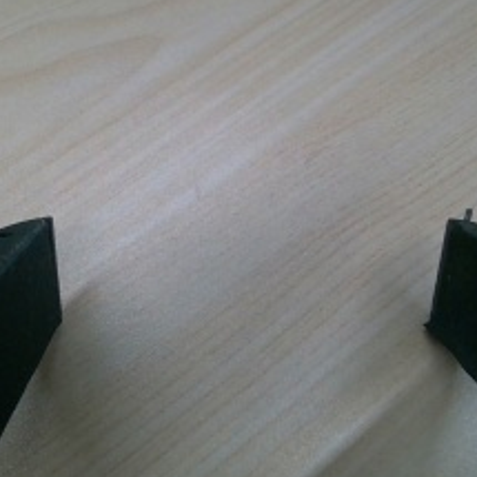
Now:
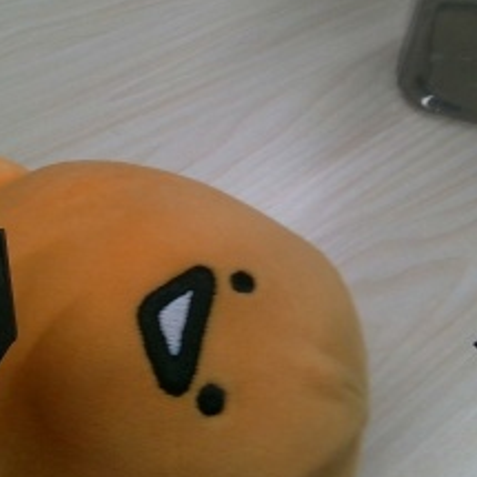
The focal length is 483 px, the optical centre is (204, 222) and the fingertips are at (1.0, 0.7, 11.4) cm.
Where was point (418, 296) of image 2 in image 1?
[68, 90]
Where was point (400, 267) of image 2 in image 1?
[53, 55]
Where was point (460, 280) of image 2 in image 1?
[143, 65]
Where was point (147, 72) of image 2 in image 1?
out of view
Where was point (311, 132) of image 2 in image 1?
out of view
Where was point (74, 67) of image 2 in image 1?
out of view
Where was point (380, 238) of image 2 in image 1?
[34, 21]
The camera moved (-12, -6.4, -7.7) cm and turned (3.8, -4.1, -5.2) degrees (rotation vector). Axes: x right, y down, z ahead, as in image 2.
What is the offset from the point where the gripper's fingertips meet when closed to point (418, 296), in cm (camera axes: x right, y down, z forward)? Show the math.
Same point in image 1: (68, 90)
Lens distortion: small
Without the rotation = (68, 90) rotated by (-3.8, 4.1, 5.2) degrees = (117, 116)
Shift in x = 117 − 418 = -301 px
Pixels from centre = 117 − 204 = -87 px
Depth = (focal length × move right − pixels from centre × move ahead) / shift = (483 × (-12) − (-87) × (-7.7)) / (-301) = (-5796 − 669.9) / (-301) = -6465.9 / (-301) = 21.5 cm
Right of the camera = (x − centre x) × depth / focal length = (418 − 204) × 21.5 / 483 = 9.5 cm
Down from the camera = (y − centre y) × depth / focal length = (296 − 222) × 21.5 / 483 = 3.3 cm
Offset = (right, down, depth) − fingertips = (9.5, 3.3, 21.5) − (1.0, 0.7, 11.4) = (8.5, 2.6, 10.1) cm
Between the fingers? no
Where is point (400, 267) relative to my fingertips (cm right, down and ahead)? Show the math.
Same point in image 1: (53, 55)
Lens distortion: small
Without the rotation = (53, 55) rotated by (-3.8, 4.1, 5.2) degrees = (106, 82)
Shift in x = 106 − 400 = -294 px
Pixels from centre = 106 − 204 = -98 px
Depth = (focal length × move right − pixels from centre × move ahead) / shift = (483 × (-12) − (-98) × (-7.7)) / (-294) = (-5796 − 754.6) / (-294) = -6550.6 / (-294) = 22.3 cm
Right of the camera = (x − centre x) × depth / focal length = (400 − 204) × 22.3 / 483 = 9.0 cm
Down from the camera = (y − centre y) × depth / focal length = (267 − 222) × 22.3 / 483 = 2.1 cm
Offset = (right, down, depth) − fingertips = (9.0, 2.1, 22.3) − (1.0, 0.7, 11.4) = (8.0, 1.4, 10.9) cm
Between the fingers? no
